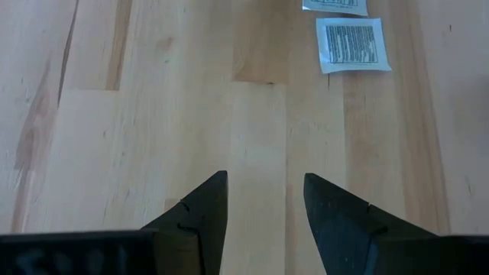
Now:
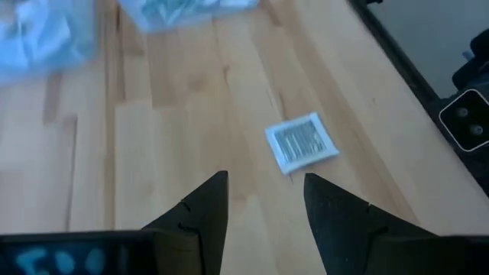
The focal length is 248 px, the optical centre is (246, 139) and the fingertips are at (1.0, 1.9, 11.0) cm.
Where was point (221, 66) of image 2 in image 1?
out of view
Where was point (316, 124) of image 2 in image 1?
[376, 32]
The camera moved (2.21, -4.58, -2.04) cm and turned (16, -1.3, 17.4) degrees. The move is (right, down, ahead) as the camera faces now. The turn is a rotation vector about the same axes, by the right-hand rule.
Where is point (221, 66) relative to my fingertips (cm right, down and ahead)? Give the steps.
Same point in image 1: out of view, so can't triangulate
Depth by eye: about 29.7 cm
Right of the camera = (x - centre x) * depth / focal length = (221 - 246) * 29.7 / 248 = -3.0 cm
Down from the camera = (y - centre y) * depth / focal length = (66 - 139) * 29.7 / 248 = -8.7 cm
Offset = (right, down, depth) - fingertips = (-3.0, -8.7, 29.7) - (1.0, 1.9, 11.0) = (-4.0, -10.6, 18.7) cm
Between the fingers? no
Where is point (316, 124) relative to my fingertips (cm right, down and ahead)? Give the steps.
Same point in image 1: (376, 32)
Lens distortion: small
Without the rotation = (376, 32) rotated by (-16, 1.3, -17.4) degrees = (346, 74)
Disparity in y = 74 - 124 = -50 px
Pixels from centre = 74 - 139 = -65 px
Depth = (focal length * move down - pixels from centre * move ahead) / disparity = (248 * (-4.58) - (-65) * (-2.04)) / (-50) = (-1135.84 - 132.6) / (-50) = -1268.44 / (-50) = 25.4 cm
Right of the camera = (x - centre x) * depth / focal length = (316 - 246) * 25.4 / 248 = 7.2 cm
Down from the camera = (y - centre y) * depth / focal length = (124 - 139) * 25.4 / 248 = -1.5 cm
Offset = (right, down, depth) - fingertips = (7.2, -1.5, 25.4) - (1.0, 1.9, 11.0) = (6.2, -3.4, 14.4) cm
Between the fingers? no
